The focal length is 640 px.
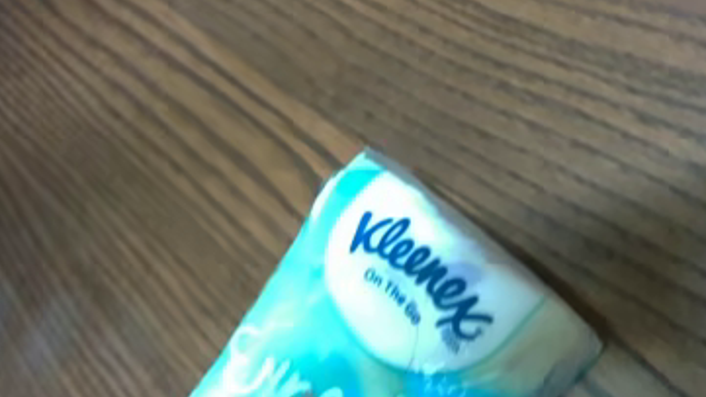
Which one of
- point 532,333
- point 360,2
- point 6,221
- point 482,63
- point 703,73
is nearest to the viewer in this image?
point 532,333

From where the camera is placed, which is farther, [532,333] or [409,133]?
[409,133]

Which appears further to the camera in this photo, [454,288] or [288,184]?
[288,184]

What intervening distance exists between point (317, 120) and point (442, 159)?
35 millimetres

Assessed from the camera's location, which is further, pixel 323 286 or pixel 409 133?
pixel 409 133

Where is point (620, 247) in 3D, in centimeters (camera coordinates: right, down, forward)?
(5.0, 0.9, 11.4)

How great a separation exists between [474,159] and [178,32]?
100 mm

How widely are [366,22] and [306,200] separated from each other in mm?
45

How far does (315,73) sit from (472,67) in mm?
41

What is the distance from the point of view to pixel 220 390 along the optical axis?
0.110m

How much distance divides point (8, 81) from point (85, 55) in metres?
0.036

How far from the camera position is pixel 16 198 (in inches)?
8.07

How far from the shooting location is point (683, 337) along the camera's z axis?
10.4 centimetres

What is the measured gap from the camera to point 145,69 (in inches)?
7.52

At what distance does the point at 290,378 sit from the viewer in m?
0.103

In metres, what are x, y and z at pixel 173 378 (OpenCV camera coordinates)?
(-0.044, 0.044, 0.157)

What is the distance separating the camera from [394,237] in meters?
0.100

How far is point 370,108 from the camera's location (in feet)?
0.489

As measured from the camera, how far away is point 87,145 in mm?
195

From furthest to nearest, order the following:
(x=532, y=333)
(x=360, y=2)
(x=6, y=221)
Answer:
(x=6, y=221) > (x=360, y=2) > (x=532, y=333)

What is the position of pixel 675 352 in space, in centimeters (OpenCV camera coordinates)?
(5.6, 2.7, 10.4)

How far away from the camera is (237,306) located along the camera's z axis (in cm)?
15.3
